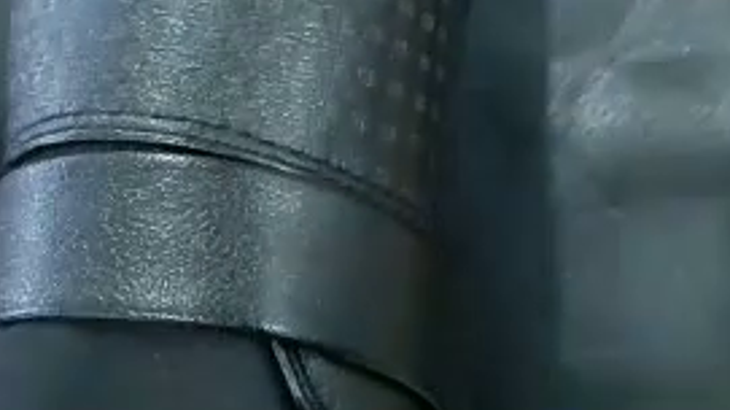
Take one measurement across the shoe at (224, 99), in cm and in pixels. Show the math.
Physical size ~ 5.7 cm
Edge pixels: (11, 87), (441, 112)
Apparent size = sqrt((441 - 11)**2 + (112 - 87)**2) = 431 px
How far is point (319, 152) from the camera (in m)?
0.117
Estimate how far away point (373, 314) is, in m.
0.119
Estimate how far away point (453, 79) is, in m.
0.138
